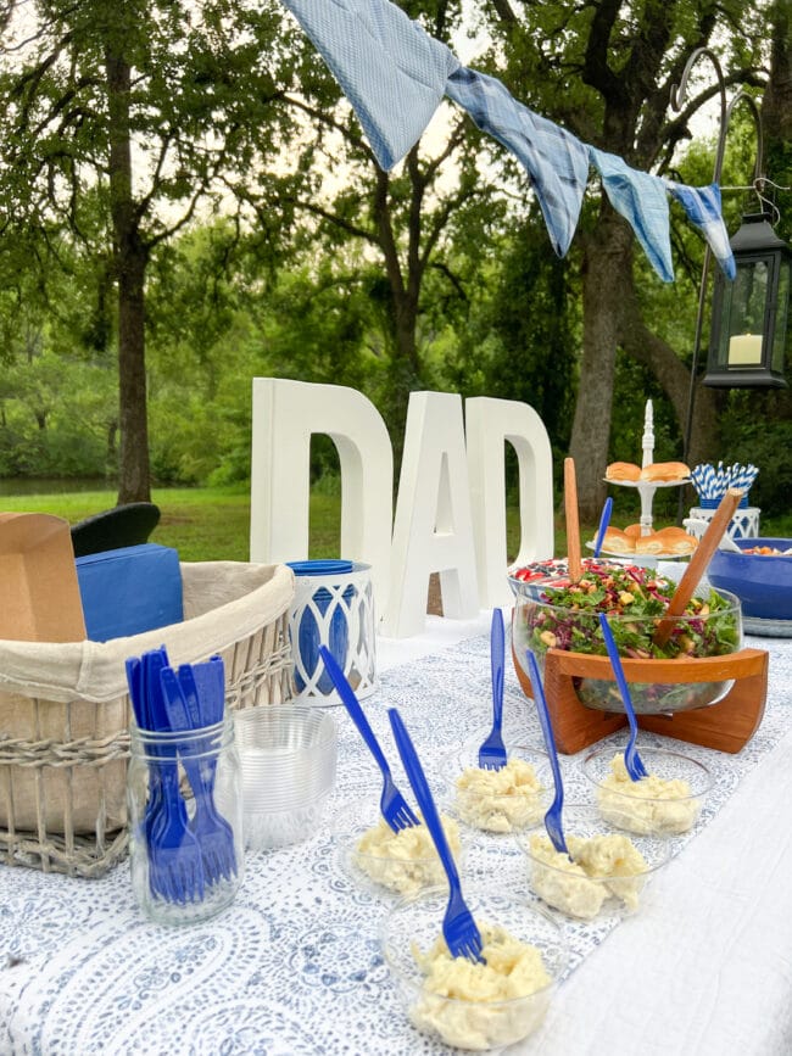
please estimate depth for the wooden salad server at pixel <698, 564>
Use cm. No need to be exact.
119
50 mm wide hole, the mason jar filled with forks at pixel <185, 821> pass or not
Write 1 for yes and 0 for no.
0
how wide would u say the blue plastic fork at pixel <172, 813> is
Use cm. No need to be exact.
2
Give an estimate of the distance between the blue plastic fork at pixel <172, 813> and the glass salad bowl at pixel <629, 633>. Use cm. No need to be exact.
54
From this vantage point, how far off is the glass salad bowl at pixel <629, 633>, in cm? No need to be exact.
121
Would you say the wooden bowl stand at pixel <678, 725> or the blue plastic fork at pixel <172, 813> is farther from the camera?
wooden bowl stand
